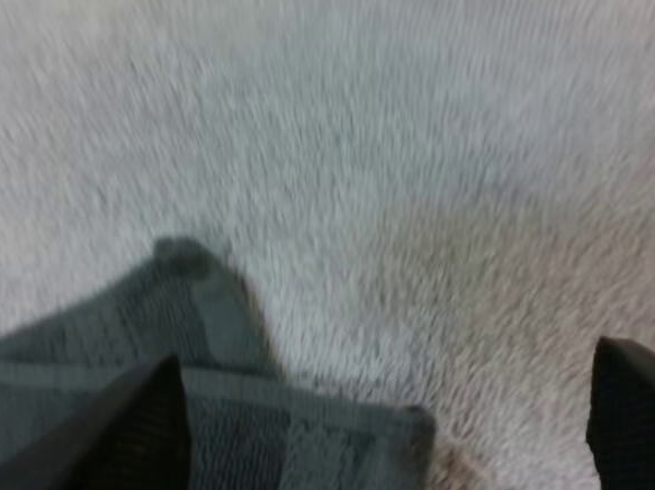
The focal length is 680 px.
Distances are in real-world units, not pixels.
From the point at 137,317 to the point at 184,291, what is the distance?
20 mm

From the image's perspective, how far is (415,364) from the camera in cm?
21.0

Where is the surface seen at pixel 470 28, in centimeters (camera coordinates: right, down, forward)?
(4.5, -6.8, 21.6)

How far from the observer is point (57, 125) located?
10.73 inches

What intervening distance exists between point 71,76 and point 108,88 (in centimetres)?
1.9

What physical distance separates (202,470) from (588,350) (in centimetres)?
12.3

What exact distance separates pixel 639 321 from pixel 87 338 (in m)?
0.18

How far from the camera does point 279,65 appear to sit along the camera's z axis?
24.0 cm

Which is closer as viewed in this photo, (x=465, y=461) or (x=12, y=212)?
(x=465, y=461)

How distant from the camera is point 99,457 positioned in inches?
3.13

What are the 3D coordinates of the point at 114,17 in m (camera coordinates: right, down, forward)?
(-0.082, -0.088, 0.269)

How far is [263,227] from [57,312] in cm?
8.9

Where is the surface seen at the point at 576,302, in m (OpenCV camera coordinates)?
(0.071, 0.017, 0.195)

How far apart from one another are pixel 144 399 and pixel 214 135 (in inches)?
6.51

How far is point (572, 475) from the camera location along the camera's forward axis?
0.19 meters

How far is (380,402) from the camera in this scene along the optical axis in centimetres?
21.3

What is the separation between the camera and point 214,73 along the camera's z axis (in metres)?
0.25

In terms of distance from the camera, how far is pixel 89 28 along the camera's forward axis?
0.27 metres

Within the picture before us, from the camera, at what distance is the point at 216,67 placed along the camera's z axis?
249 millimetres
